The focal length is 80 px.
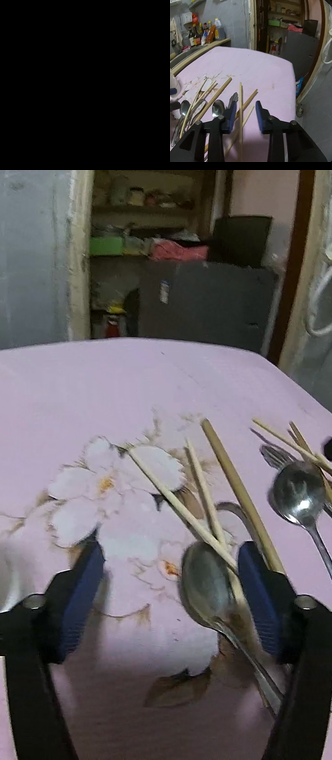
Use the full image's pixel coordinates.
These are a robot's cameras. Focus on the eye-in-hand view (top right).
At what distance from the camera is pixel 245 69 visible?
254 mm

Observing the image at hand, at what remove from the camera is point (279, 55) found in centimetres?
149.3

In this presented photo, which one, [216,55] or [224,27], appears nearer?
[216,55]

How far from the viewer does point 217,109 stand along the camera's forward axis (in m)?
0.129

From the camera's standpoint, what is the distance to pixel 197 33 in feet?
1.788

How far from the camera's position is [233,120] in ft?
0.268

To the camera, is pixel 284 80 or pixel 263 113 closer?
pixel 263 113

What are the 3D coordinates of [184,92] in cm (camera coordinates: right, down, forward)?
(-21.2, 3.6, 17.4)

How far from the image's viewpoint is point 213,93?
0.185 m

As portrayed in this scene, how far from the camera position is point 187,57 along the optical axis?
392 mm

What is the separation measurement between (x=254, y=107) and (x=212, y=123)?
0.106m

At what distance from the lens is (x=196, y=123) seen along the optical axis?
0.057 metres

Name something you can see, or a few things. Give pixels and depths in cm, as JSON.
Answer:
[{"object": "sink", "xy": [187, 52], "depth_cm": 59.5}]

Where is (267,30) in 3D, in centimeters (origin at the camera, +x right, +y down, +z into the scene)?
(40.6, -115.1, 143.1)

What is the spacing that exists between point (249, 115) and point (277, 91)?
94mm

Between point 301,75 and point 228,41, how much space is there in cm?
113.6

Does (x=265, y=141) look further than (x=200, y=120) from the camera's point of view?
No
